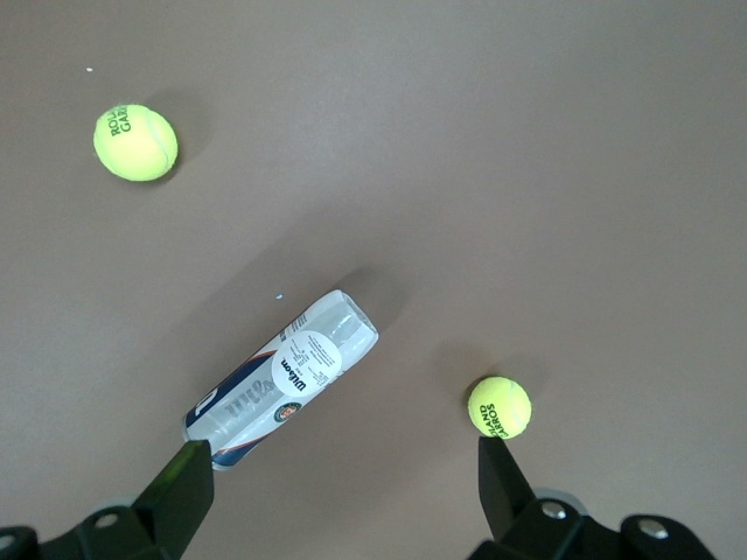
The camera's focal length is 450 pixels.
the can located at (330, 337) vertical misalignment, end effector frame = down: 1.0 in
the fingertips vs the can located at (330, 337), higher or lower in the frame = lower
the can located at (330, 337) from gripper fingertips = 10.8 in
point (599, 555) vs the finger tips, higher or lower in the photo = lower
